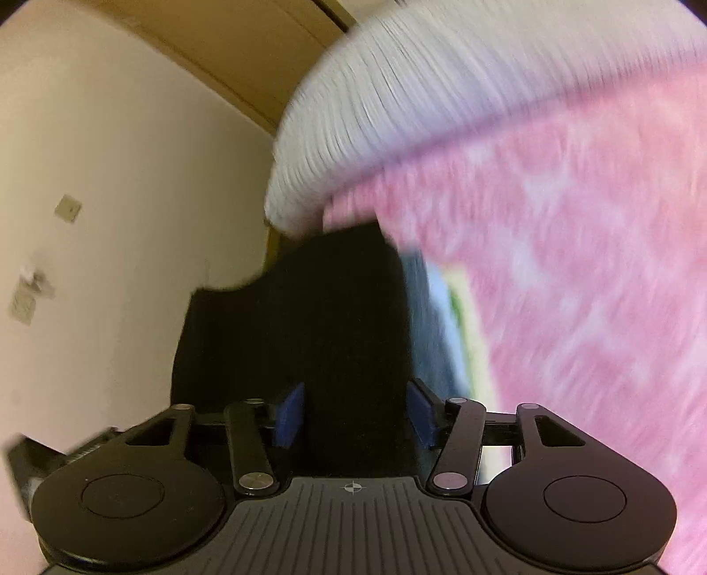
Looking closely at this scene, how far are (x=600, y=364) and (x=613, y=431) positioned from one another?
0.068 m

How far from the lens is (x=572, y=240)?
311 mm

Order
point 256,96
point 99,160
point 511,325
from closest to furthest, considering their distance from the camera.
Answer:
point 511,325 → point 99,160 → point 256,96

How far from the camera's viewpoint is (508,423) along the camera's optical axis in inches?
3.29

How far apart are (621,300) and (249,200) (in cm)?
181.9

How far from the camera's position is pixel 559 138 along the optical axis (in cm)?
35.4

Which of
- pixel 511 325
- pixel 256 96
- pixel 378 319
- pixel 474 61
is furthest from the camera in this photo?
pixel 256 96

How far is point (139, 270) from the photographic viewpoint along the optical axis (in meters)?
1.085

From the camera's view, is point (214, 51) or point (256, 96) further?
point (256, 96)

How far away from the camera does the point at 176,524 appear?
0.041 meters

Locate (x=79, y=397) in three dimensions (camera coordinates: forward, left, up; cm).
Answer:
(75.3, 86.8, -29.8)

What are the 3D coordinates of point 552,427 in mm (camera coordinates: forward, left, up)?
(74, -55, -34)

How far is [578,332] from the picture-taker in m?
0.277

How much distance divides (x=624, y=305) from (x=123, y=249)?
1.413m

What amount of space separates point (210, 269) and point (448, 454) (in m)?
1.501

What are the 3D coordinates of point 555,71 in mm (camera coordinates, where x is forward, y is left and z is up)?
(347, -321, 366)

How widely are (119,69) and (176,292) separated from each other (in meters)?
1.265

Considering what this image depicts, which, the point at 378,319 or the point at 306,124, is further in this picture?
the point at 306,124

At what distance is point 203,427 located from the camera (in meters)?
0.082

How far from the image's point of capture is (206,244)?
1.410m

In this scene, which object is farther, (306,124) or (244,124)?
(244,124)

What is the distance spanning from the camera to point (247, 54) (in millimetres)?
1425

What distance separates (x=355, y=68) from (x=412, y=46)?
12.2cm
